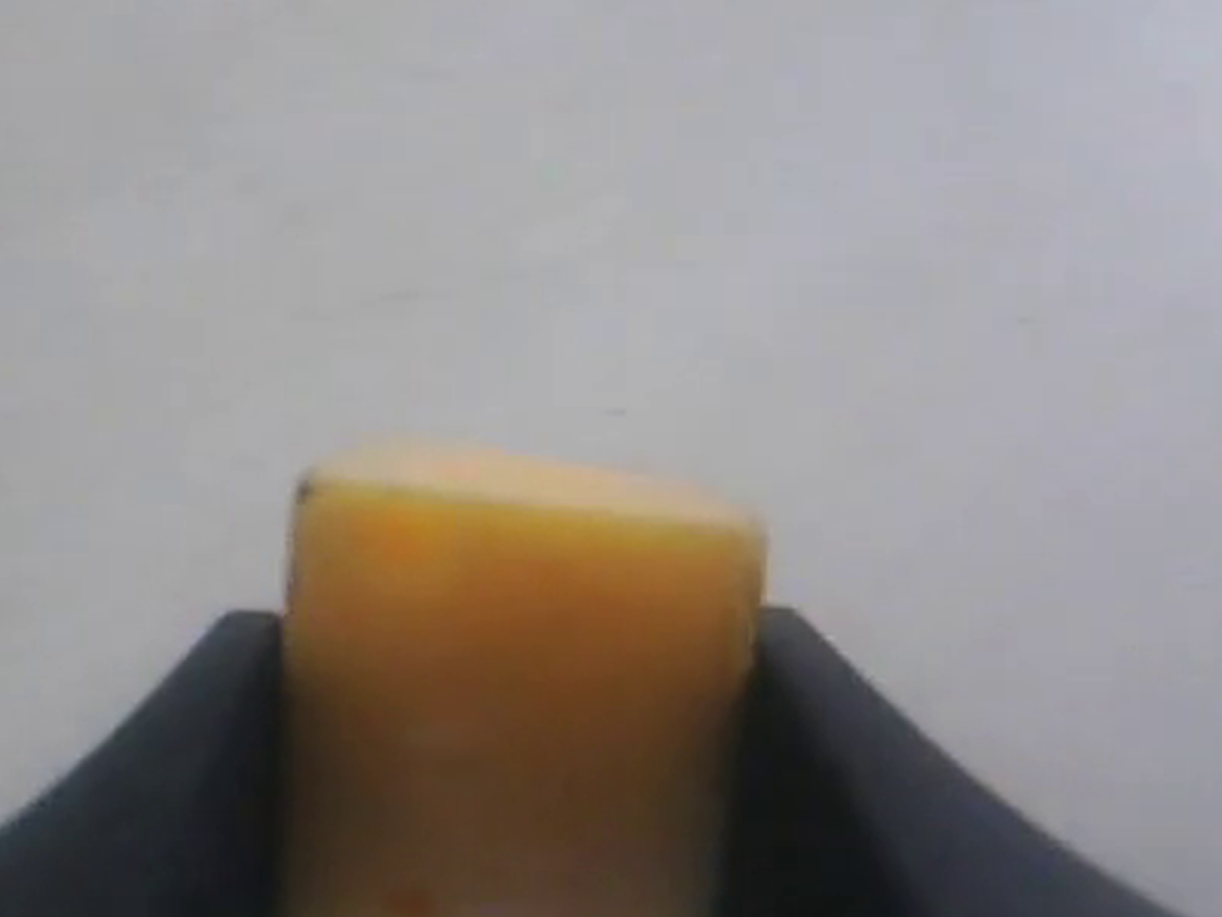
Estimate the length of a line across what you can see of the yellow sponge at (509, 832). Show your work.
Physical size ≈ 3.0 cm
Opposite edges: (289, 811), (717, 852)
Size in the image = √((717 - 289)² + (852 - 811)²) = 430 px
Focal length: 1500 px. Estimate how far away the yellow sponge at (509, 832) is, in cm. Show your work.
Depth = focal length × physical size / size in the image = 1500 × 3.0 / 430 = 10.5 cm
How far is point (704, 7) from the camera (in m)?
0.273
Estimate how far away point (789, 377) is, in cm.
24.1
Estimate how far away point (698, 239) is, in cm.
25.1
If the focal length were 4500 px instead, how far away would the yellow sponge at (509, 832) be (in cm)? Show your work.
Depth = focal length × physical size / size in the image = 4500 × 3.0 / 430 = 31.4 cm
